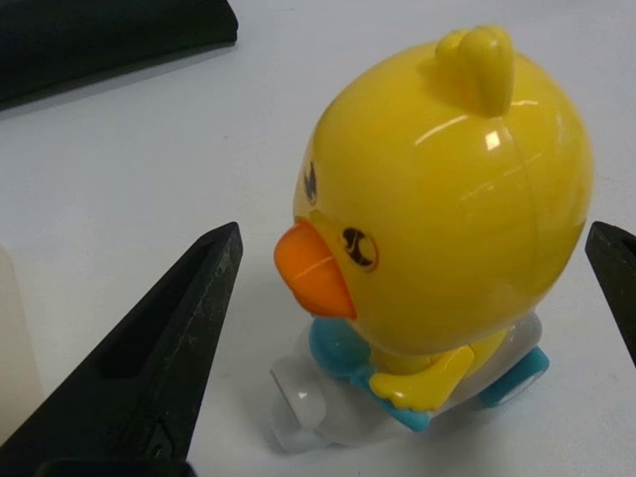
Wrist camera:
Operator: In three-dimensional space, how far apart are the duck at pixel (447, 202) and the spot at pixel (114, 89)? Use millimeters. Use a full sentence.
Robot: Measured point to point, the duck at pixel (447, 202) and the spot at pixel (114, 89) are 258 millimeters apart.
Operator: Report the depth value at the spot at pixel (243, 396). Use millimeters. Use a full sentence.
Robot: The spot at pixel (243, 396) has a depth from the camera of 168 millimeters.
